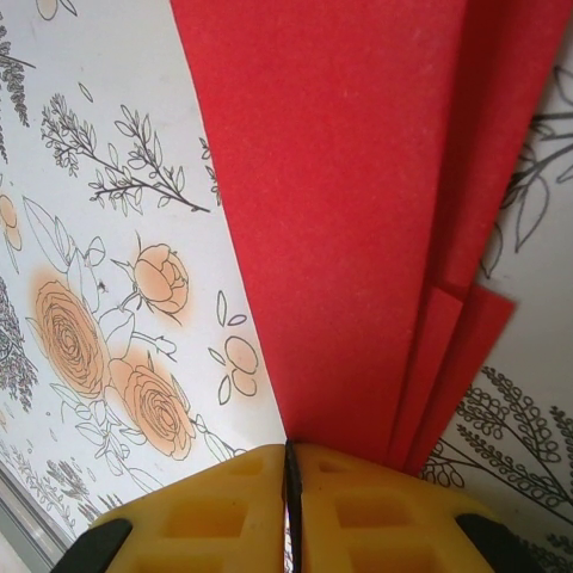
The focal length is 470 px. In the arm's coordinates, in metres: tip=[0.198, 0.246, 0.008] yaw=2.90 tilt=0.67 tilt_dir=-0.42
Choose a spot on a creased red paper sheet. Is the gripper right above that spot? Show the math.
Creased red paper sheet: at (322, 94)
Going straight down, the gripper lands at: (296, 460)
Gap right in the image: about 0.008 m
Gap up in the image: about 0.068 m
Image right, in the arm's axes = (cos(yaw), sin(yaw)) = (cos(2.90), sin(2.90)) = (-0.971, 0.239)
Image up, in the arm's axes = (-sin(yaw), cos(yaw)) = (-0.239, -0.971)
Move = gap right * image right + gap up * image up = 0.008 * (-0.971, 0.239) + 0.068 * (-0.239, -0.971) = (-0.024, -0.064) m
Goal = tip + move = (0.198, 0.246) + (-0.024, -0.064) = (0.174, 0.182) m
Distance to move = sqrt((-0.024)^2 + (-0.064)^2) = 0.068 m
Lined up (within 0.02 m)? 0.068 >= 0.02, so no
